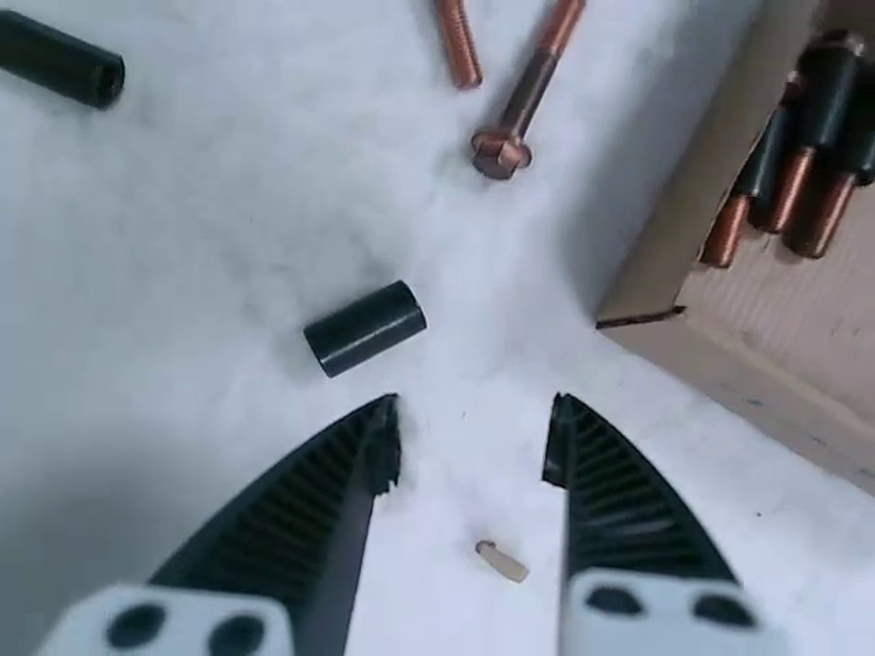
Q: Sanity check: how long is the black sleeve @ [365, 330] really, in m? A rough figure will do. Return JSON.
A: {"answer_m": 0.03}
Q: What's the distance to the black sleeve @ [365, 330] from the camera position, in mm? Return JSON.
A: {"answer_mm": 183}
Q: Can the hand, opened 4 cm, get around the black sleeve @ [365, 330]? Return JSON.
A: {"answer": true}
